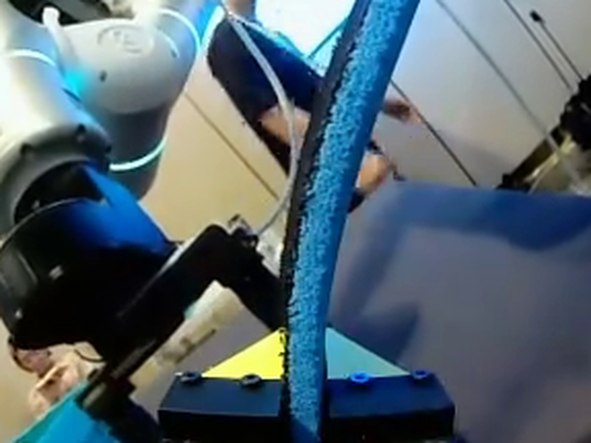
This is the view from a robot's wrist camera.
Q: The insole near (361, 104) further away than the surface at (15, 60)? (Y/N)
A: N
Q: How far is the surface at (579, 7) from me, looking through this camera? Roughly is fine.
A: 183 cm
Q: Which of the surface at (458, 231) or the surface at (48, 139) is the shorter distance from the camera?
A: the surface at (48, 139)
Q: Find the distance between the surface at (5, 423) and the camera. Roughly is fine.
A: 176 cm
